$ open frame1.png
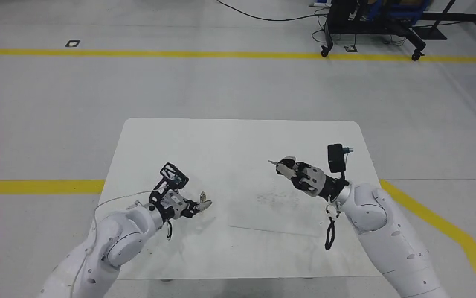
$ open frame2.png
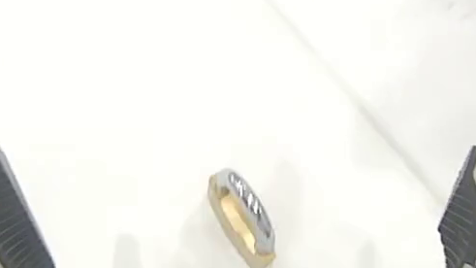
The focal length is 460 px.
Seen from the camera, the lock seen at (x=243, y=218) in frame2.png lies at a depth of 21.0 cm.
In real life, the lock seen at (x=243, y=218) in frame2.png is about 5.1 cm long.
